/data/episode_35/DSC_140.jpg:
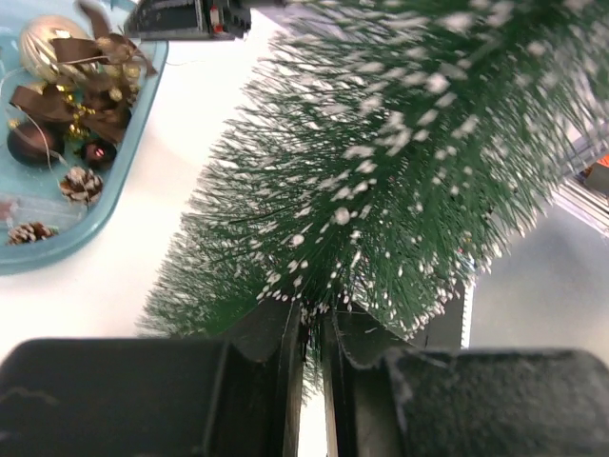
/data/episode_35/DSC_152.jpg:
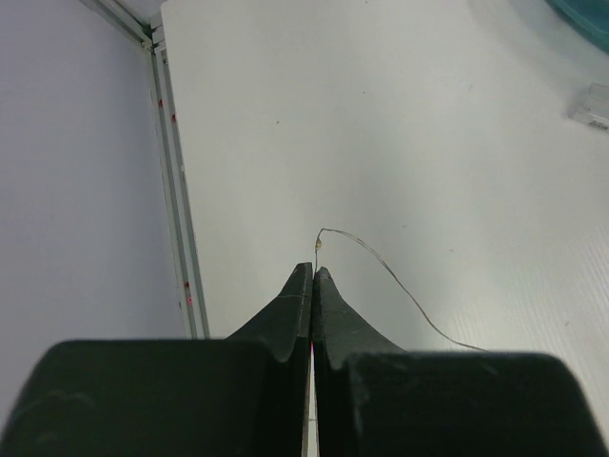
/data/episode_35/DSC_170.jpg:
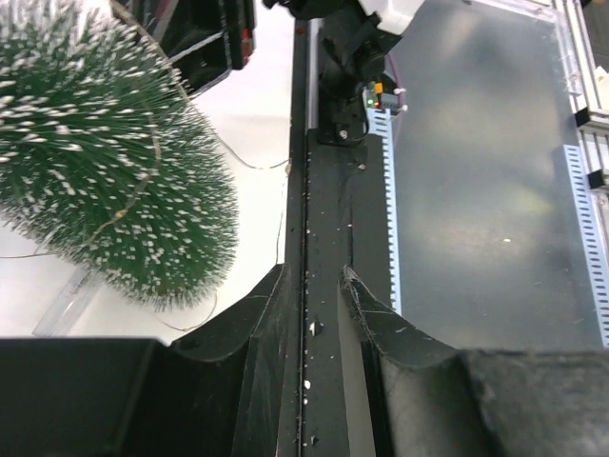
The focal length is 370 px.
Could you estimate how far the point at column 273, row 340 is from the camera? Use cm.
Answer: 10.0 cm
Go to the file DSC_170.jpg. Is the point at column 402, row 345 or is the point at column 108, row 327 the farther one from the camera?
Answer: the point at column 108, row 327
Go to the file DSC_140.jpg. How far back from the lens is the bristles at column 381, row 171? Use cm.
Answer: 10.7 cm
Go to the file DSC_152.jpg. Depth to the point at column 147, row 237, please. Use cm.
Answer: 50.0 cm
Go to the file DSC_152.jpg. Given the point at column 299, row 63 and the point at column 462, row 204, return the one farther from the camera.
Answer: the point at column 299, row 63
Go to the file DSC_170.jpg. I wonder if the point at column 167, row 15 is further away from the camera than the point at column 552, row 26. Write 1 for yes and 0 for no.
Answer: 0
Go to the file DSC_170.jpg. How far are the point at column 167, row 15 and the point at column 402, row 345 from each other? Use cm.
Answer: 18.3 cm
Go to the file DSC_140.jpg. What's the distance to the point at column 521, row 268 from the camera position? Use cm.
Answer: 63.7 cm
